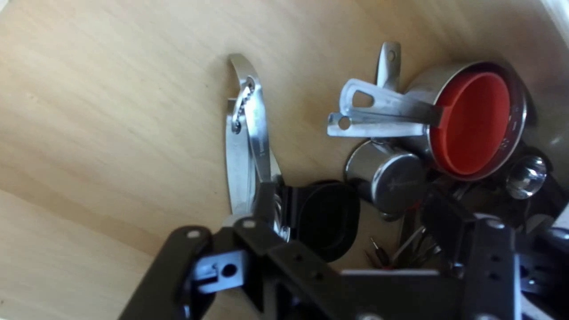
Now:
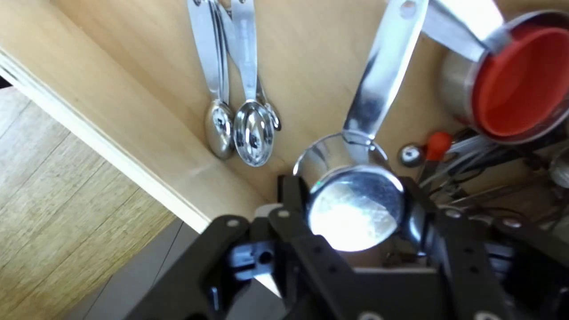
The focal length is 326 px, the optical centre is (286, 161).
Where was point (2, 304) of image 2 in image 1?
out of view
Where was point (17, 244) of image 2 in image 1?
out of view
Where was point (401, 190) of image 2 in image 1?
moved
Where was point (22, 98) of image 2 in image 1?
out of view
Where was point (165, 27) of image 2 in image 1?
out of view
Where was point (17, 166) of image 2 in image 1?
out of view
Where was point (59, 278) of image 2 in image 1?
out of view
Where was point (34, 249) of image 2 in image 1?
out of view
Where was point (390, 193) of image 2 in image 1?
moved
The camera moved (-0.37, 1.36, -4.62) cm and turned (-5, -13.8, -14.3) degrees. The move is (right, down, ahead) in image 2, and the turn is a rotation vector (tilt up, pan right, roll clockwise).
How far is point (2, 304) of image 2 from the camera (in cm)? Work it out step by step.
In image 1: out of view, so can't triangulate
Depth ≈ 135.6 cm
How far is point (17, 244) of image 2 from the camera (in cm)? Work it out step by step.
In image 1: out of view, so can't triangulate
Depth ≈ 125.0 cm
